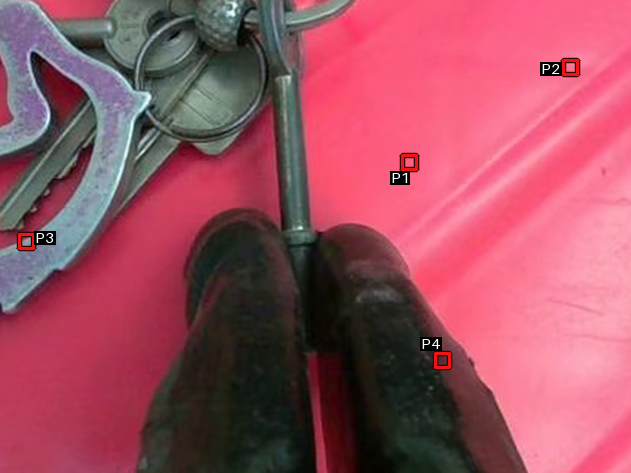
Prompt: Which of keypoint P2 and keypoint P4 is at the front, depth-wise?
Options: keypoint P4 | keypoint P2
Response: keypoint P4

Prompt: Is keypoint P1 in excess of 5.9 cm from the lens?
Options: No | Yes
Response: Yes

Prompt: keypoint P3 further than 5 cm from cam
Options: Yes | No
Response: Yes

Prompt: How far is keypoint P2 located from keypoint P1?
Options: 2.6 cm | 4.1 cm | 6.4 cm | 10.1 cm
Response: 4.1 cm

